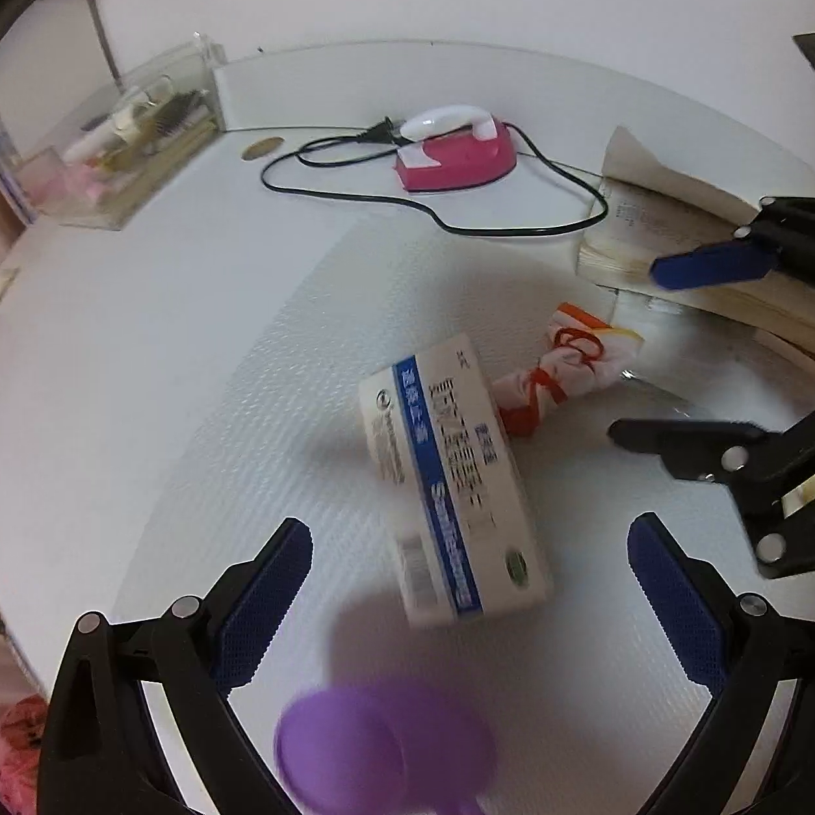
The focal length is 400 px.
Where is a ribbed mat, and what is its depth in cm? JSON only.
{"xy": [210, 439], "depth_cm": 18.5}
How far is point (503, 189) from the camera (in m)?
0.27
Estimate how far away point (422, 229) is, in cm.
24.4
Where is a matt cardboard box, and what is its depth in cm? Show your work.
Position in the image: (454, 484)
Edges: (393, 500), (515, 464)
Size in the image = sqrt((515 - 393)^2 + (500 - 464)^2) = 127 px
Actual size: about 4.9 cm
Distance from the camera = focal length * actual size / size in the image = 400 * 4.9 / 127 = 15.4 cm
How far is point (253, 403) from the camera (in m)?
0.19
